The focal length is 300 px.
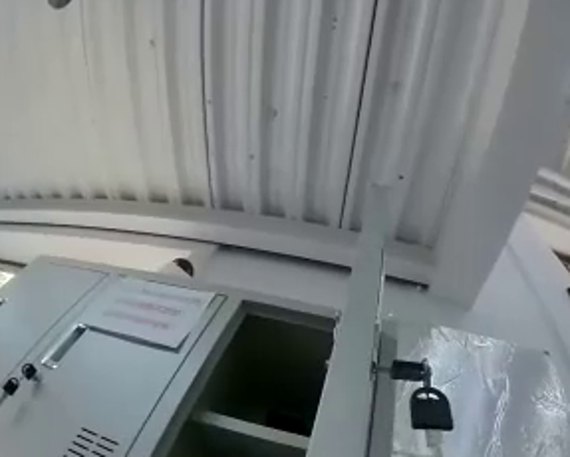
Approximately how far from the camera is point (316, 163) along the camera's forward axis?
1.56 meters

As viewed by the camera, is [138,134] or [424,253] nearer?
[424,253]

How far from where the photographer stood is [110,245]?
1.74 m

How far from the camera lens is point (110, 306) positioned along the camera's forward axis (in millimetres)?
524

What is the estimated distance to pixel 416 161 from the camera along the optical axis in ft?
4.61

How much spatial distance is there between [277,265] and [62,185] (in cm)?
174.1

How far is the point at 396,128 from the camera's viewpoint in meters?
1.38

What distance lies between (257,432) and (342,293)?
1.02 meters

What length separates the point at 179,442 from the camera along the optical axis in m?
0.33

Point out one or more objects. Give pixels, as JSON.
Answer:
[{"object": "key", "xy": [426, 408]}]

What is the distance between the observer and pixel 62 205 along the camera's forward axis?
1974 millimetres

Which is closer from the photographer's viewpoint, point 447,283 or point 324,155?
point 447,283

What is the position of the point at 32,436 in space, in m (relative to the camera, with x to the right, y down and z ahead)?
(-0.362, 0.244, 0.280)

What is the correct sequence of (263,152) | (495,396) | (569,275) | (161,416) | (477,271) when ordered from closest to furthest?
(161,416), (495,396), (477,271), (263,152), (569,275)

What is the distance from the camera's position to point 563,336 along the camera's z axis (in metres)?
1.12

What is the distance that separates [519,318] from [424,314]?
0.57 meters

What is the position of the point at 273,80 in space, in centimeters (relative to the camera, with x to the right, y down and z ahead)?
(-6.0, -69.7, 146.7)

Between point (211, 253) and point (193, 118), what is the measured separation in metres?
0.71
